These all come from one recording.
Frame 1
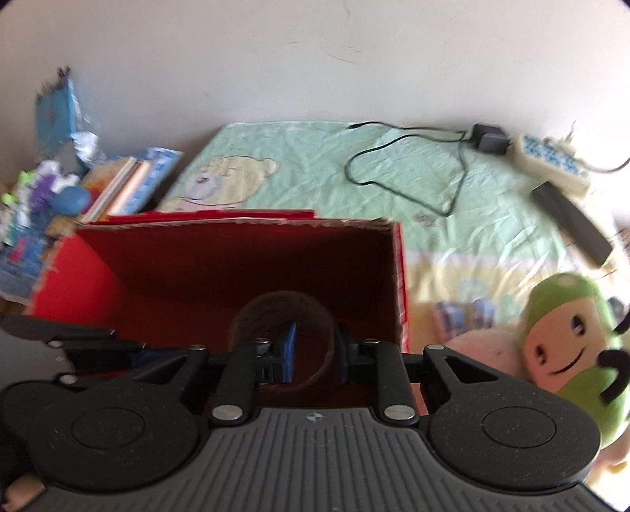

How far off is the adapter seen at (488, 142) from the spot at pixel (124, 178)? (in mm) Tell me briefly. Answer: approx 678 millimetres
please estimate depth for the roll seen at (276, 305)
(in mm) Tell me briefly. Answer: About 205 millimetres.
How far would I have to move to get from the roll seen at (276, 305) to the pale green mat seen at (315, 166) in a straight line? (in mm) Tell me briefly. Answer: About 290 millimetres, straight-line.
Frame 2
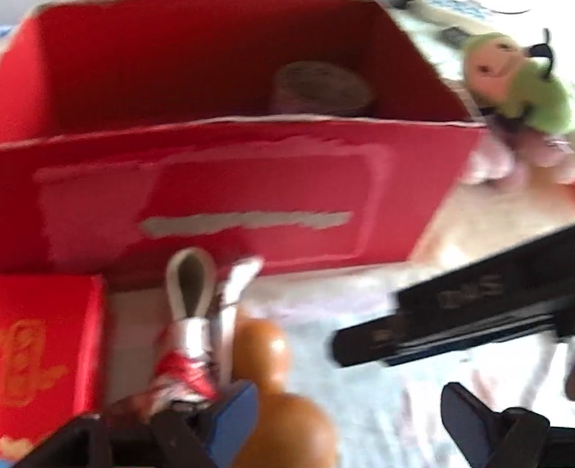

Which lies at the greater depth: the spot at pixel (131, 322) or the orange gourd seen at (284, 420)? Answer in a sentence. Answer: That would be the spot at pixel (131, 322).
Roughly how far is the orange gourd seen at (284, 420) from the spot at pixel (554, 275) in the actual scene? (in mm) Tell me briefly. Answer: Close to 138 millimetres.
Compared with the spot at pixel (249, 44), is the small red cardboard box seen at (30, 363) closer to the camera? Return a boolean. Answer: true
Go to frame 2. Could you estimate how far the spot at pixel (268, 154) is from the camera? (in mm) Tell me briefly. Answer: Approximately 203 millimetres.
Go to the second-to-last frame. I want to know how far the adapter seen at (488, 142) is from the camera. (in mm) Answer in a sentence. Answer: I'd estimate 414 millimetres.
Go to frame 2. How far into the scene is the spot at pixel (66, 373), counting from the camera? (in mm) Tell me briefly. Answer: Maybe 187 millimetres.
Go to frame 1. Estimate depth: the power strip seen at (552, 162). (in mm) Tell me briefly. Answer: 361 millimetres.
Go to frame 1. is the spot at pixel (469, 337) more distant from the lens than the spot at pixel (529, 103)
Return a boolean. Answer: false
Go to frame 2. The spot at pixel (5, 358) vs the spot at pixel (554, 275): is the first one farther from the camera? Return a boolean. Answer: true
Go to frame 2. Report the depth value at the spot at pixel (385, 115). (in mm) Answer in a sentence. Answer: Its depth is about 334 millimetres.
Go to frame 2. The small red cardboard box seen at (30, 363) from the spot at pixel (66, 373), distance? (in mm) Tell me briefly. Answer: Estimated: 24 millimetres.
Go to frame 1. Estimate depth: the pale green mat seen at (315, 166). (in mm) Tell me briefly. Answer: 437 millimetres.
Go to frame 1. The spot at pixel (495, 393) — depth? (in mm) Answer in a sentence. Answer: It's about 57 millimetres away.
